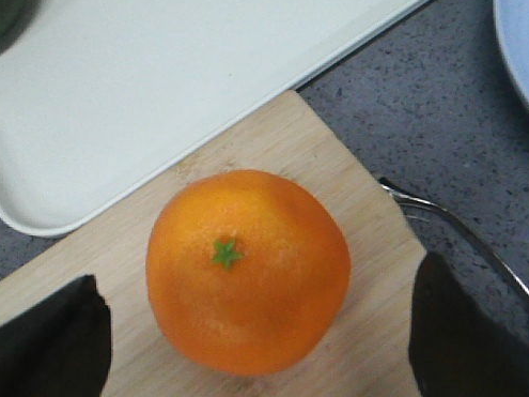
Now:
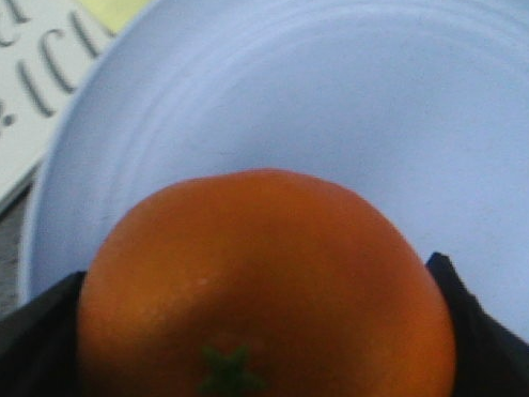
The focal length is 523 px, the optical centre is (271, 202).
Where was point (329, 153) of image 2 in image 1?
out of view
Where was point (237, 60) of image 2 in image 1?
out of view
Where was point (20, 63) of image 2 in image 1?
out of view
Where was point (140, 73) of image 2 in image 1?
out of view
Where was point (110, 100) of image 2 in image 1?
out of view
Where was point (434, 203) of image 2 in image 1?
out of view
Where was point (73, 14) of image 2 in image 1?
out of view
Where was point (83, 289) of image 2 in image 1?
on the gripper
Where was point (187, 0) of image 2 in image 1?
out of view
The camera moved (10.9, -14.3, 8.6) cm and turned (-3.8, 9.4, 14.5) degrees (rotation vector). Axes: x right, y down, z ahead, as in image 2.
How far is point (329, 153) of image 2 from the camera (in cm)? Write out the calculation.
Same point in image 1: out of view, so can't triangulate
Depth by eye ≈ 19.4 cm
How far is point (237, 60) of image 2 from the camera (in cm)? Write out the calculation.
Same point in image 1: out of view, so can't triangulate
Depth by eye ≈ 20.1 cm
